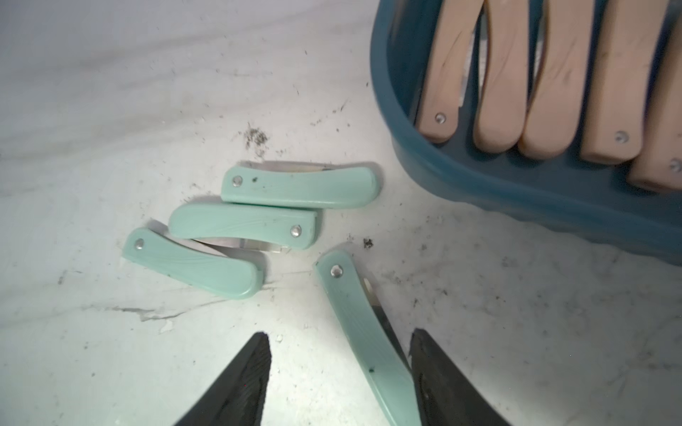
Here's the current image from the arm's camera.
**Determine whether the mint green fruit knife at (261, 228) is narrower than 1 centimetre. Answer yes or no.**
No

